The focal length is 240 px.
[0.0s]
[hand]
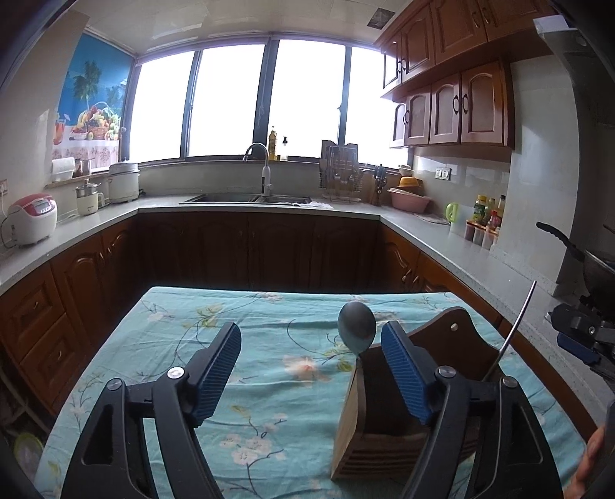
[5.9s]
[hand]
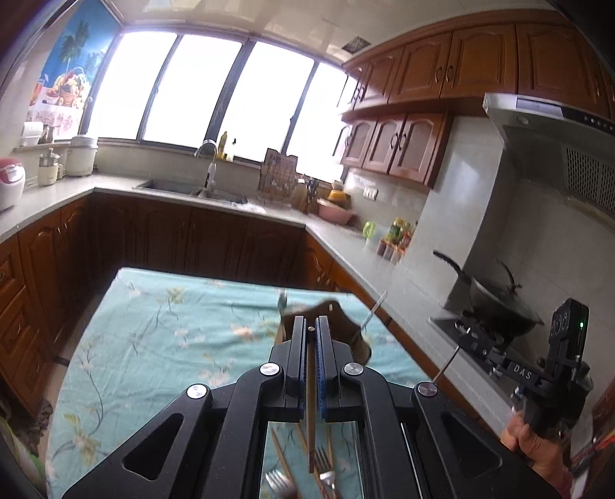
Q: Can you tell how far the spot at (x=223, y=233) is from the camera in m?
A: around 1.25 m
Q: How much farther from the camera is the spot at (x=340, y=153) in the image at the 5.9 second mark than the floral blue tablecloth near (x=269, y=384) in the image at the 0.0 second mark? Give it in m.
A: 1.56 m
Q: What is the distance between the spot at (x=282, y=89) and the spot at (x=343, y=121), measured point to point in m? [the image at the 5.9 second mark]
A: around 0.57 m
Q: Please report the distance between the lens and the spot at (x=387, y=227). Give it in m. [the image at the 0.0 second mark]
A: around 1.13 m
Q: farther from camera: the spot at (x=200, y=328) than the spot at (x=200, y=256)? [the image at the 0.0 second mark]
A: no
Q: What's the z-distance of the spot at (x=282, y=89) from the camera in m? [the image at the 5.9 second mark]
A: around 1.60 m
